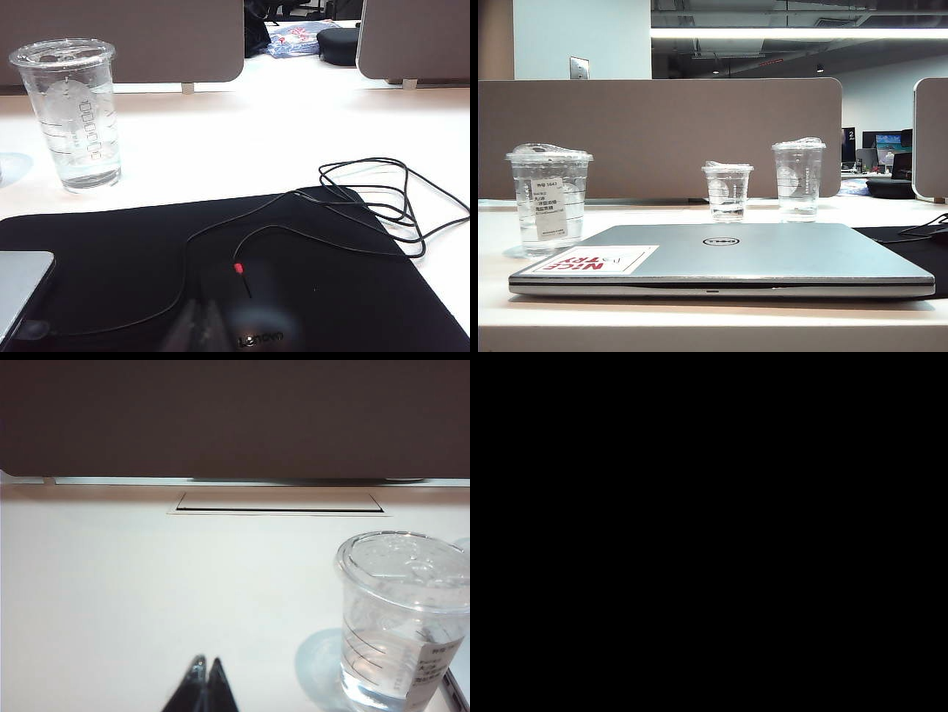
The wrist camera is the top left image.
- How much farther forward along the approach axis is the black Lenovo mouse at pixel (258, 326) than the fingertips (centimeters)? Return JSON.
- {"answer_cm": 9}
- For alignment with the black Lenovo mouse at pixel (258, 326), what lateral step should the arm take (centimeters)? Return JSON. Use signs: + is right.
- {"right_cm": 2}
- Self-check: in my camera frame, up or down to aim at the black Lenovo mouse at pixel (258, 326)? Return JSON.
- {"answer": "down"}
